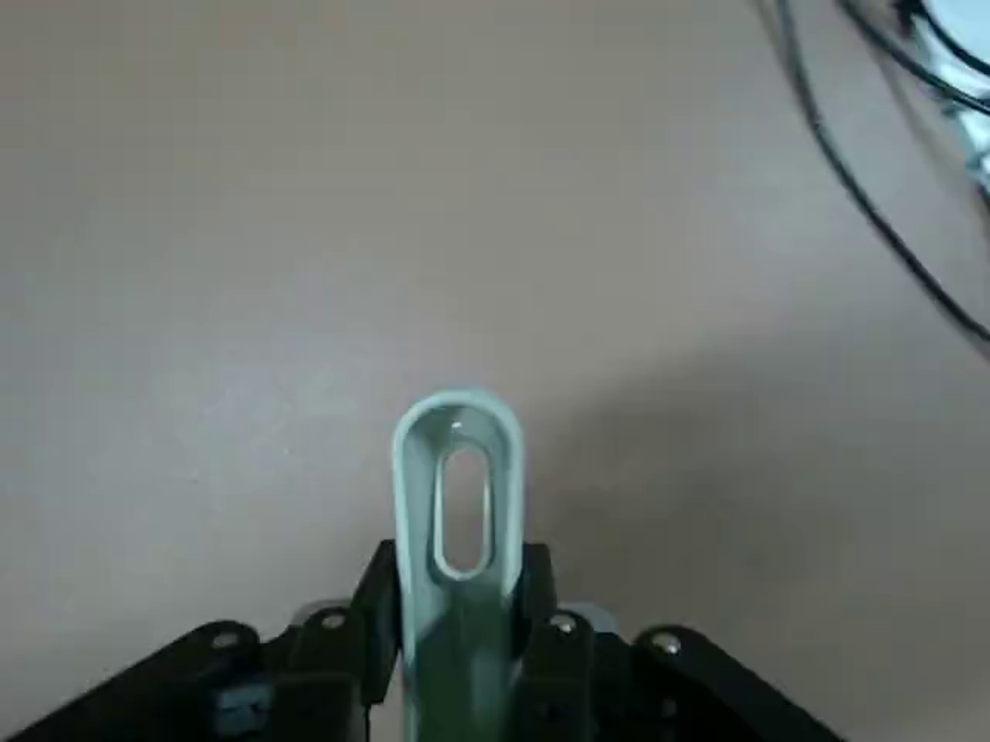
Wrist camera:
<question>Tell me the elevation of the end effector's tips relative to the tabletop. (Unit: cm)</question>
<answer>19 cm</answer>
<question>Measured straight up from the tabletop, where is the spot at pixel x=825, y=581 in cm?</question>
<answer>0 cm</answer>
